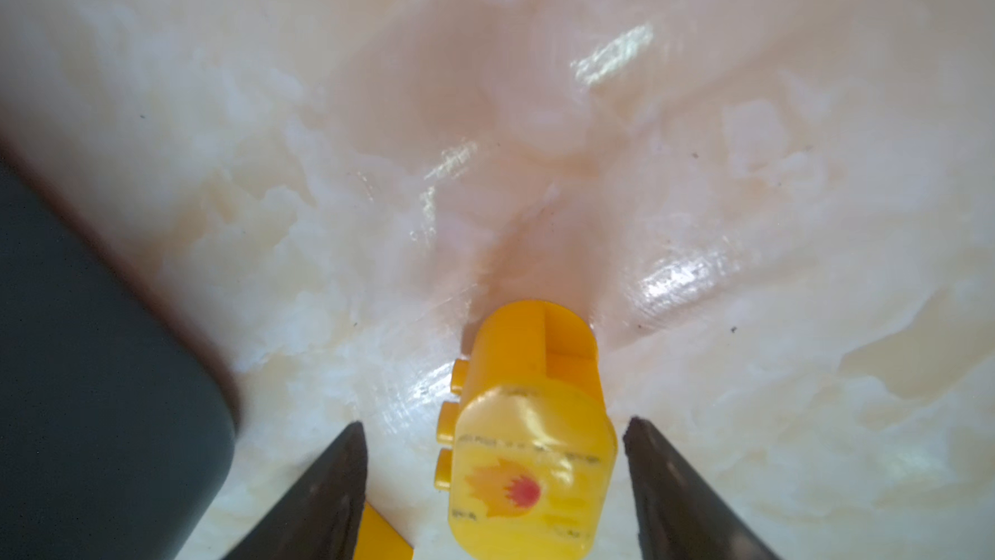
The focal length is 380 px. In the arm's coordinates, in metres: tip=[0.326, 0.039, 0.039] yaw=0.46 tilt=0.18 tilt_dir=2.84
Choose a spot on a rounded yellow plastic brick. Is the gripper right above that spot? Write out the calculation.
Rounded yellow plastic brick: pixel (530, 459)
Going straight down, the gripper lands at: (492, 443)
Error right in the image ~ 0.010 m
Error up in the image ~ 0.002 m
Image right, in the arm's axes = (cos(yaw), sin(yaw)) = (cos(0.46), sin(0.46)) = (0.896, 0.444)
Image up, in the arm's axes = (-sin(yaw), cos(yaw)) = (-0.444, 0.896)
Move = error right * image right + error up * image up = 0.010 * (0.896, 0.444) + 0.002 * (-0.444, 0.896) = (0.008, 0.006) m
Target = tip + move = (0.326, 0.039) + (0.008, 0.006) = (0.334, 0.045) m
Distance to move = sqrt(0.008**2 + 0.006**2) = 0.010 m
Lined up (within 0.02 m)? 0.010 < 0.02, so yes
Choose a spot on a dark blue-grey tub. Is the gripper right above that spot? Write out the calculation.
Dark blue-grey tub: pixel (72, 371)
Going straight down, the gripper lands at: (492, 443)
Error right in the image ~ -0.103 m
Error up in the image ~ 0.017 m
Image right, in the arm's axes = (cos(yaw), sin(yaw)) = (cos(0.46), sin(0.46)) = (0.896, 0.444)
Image up, in the arm's axes = (-sin(yaw), cos(yaw)) = (-0.444, 0.896)
Move = error right * image right + error up * image up = -0.103 * (0.896, 0.444) + 0.017 * (-0.444, 0.896) = (-0.100, -0.030) m
Target = tip + move = (0.326, 0.039) + (-0.100, -0.030) = (0.226, 0.009) m
Distance to move = sqrt((-0.100)**2 + (-0.030)**2) = 0.104 m
Lined up (within 0.02 m)? 0.104 >= 0.02, so no
